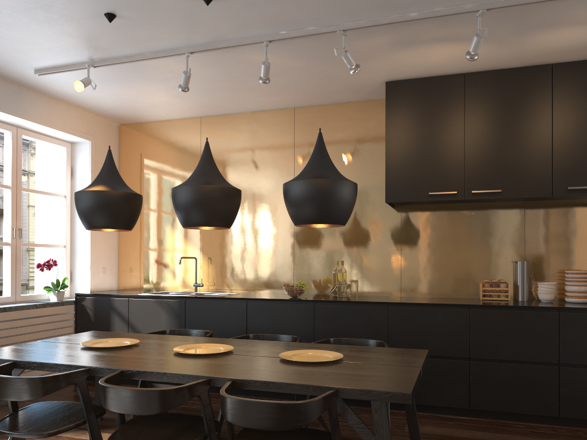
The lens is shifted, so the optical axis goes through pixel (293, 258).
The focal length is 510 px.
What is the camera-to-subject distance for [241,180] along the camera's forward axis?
5.35m

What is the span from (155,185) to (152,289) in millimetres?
1163

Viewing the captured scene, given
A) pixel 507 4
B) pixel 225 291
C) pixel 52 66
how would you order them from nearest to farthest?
pixel 507 4
pixel 52 66
pixel 225 291

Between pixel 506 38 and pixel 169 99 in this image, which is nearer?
pixel 506 38

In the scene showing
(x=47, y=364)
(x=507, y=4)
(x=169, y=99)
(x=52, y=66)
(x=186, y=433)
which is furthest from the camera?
(x=169, y=99)

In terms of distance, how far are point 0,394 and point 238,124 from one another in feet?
12.1

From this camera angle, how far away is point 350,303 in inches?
168

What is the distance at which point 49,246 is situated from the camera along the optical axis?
518 centimetres

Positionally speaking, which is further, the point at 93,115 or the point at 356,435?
the point at 93,115

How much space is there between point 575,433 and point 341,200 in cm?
253

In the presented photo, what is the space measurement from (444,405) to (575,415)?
92 centimetres

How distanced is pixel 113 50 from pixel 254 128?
1.79 meters

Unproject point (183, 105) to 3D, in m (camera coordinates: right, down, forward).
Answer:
(-1.11, -1.54, 5.10)

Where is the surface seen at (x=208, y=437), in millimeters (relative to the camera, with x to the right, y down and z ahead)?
(-392, 832, 2351)

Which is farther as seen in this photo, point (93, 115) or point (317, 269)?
point (93, 115)

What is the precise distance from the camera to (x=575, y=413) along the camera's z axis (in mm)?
3709

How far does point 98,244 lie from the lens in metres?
5.52

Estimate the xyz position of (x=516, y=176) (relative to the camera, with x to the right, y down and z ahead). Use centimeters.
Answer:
(179, -65, 406)

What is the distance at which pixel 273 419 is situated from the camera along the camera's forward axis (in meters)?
1.97

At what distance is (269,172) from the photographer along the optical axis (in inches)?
207

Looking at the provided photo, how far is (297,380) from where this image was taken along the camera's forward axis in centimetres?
229

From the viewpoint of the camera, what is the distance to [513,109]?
13.4ft

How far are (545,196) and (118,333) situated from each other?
344 cm
